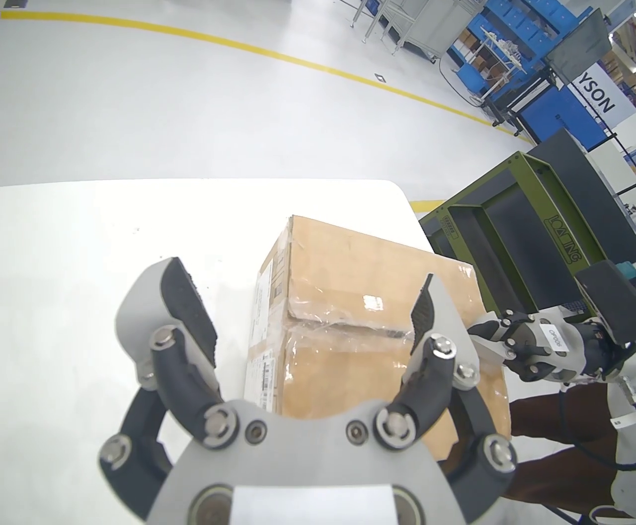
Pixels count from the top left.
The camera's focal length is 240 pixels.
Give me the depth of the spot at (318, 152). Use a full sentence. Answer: The camera is separated from the spot at (318, 152) by 1.56 meters.
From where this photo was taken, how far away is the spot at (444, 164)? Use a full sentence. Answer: From where the picture was taken, the spot at (444, 164) is about 2.28 meters away.
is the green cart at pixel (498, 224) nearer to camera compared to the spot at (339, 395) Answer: No.
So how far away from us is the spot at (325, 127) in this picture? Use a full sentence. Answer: Along the camera's viewing axis, the spot at (325, 127) is 1.70 meters out.
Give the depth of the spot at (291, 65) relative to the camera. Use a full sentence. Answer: Along the camera's viewing axis, the spot at (291, 65) is 1.84 meters out.
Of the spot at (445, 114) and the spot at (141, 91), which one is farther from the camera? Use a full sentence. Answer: Seen from the camera, of the spot at (141, 91) and the spot at (445, 114) the further one is the spot at (445, 114).
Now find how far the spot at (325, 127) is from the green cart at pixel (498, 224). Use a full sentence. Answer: The distance separating the green cart at pixel (498, 224) and the spot at (325, 127) is roughly 1.28 meters.
